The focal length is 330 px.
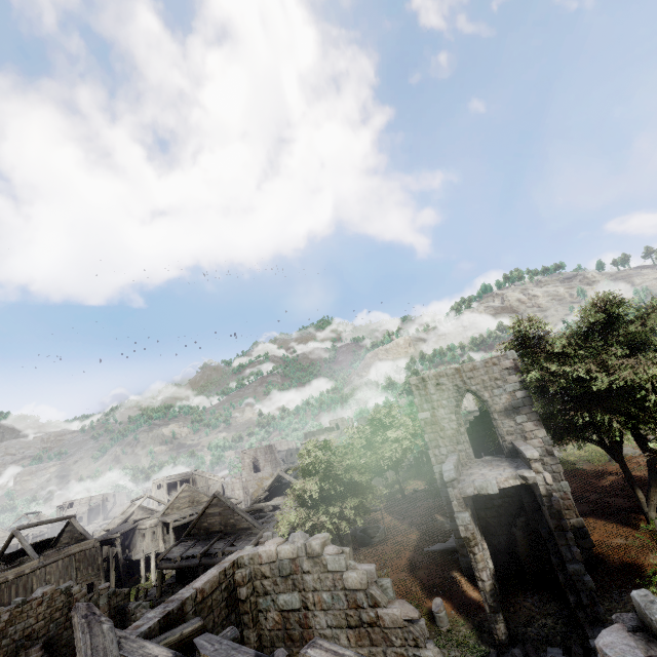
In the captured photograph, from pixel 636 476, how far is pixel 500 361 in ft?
42.9

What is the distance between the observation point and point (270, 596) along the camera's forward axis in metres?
9.80

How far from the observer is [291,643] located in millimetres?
9312

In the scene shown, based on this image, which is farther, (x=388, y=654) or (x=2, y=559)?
(x=2, y=559)

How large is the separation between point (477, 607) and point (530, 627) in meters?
2.26

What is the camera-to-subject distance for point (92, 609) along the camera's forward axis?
6.93 metres

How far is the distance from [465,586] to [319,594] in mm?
11020

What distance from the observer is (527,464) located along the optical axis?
46.5 ft

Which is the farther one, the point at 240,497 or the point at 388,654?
the point at 240,497

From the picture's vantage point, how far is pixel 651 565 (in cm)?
1405

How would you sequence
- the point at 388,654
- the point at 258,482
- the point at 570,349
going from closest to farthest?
the point at 388,654 → the point at 570,349 → the point at 258,482

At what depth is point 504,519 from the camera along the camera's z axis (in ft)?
55.1

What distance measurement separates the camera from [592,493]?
69.6 ft

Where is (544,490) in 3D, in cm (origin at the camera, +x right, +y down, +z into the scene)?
(831, 622, 1263)

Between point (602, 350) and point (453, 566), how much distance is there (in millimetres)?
13717

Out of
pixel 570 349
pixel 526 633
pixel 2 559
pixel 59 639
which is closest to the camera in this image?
pixel 526 633

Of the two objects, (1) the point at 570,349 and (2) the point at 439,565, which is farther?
(2) the point at 439,565

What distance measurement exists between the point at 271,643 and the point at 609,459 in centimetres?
2734

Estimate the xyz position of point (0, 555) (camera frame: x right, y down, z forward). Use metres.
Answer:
(-32.79, 22.73, 32.84)

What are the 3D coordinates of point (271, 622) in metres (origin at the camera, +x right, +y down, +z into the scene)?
(-1.67, 8.62, 9.63)

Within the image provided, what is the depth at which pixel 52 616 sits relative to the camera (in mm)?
20547

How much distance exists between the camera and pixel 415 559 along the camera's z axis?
19000 mm

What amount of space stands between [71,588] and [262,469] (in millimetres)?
37698
